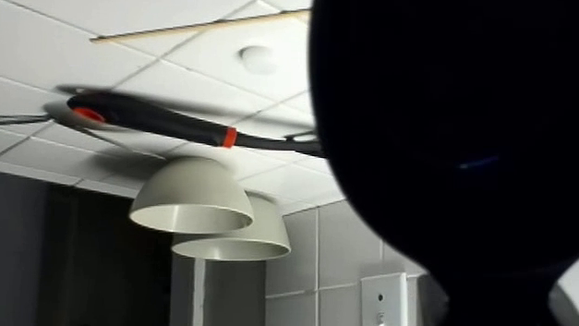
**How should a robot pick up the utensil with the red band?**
Grip it by its handle.

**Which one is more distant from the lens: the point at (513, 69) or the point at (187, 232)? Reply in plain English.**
The point at (187, 232) is further.

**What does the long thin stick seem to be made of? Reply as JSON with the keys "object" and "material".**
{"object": "thin stick", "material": "wood"}

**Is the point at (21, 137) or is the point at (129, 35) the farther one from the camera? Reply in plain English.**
The point at (21, 137) sits farther back.

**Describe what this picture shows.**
An upside-down view of a white tiled surface with two pale bowls, a dark utensil and a thin stick on it, partly blocked by a large dark shape.

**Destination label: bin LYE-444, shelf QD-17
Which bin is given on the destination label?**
LYE-444

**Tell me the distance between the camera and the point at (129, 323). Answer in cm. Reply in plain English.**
About 295.5 cm.

